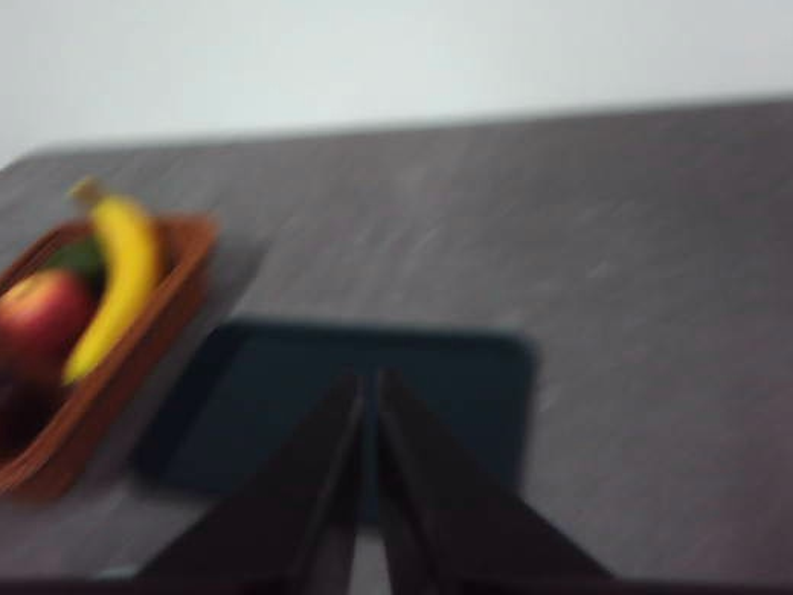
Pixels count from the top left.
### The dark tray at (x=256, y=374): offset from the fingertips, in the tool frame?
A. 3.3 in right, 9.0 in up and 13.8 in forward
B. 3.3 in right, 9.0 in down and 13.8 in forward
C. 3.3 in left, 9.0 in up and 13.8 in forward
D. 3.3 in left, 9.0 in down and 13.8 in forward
D. 3.3 in left, 9.0 in down and 13.8 in forward

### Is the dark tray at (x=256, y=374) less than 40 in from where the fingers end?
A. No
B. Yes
B. Yes

